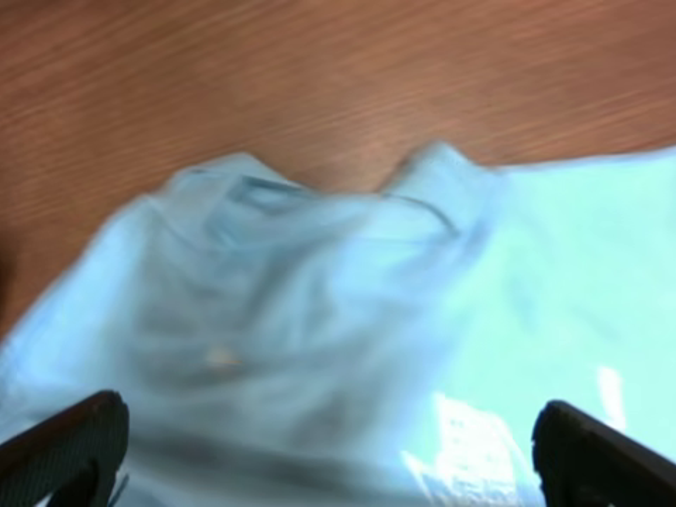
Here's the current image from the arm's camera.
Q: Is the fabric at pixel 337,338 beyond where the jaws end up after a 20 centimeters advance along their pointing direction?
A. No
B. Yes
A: A
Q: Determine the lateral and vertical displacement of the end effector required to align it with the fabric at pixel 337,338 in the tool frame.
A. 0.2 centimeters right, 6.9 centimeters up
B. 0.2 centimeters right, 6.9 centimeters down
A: B
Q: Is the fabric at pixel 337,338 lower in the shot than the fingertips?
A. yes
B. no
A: B
